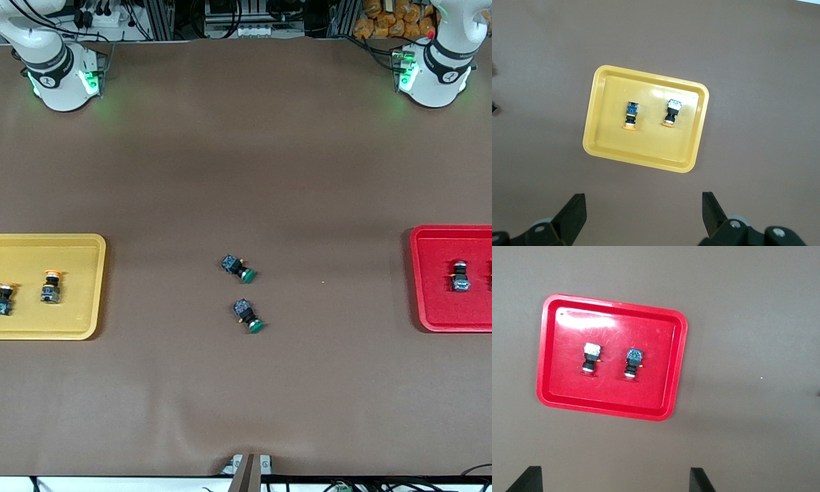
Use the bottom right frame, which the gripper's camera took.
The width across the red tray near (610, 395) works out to 33.1 cm.
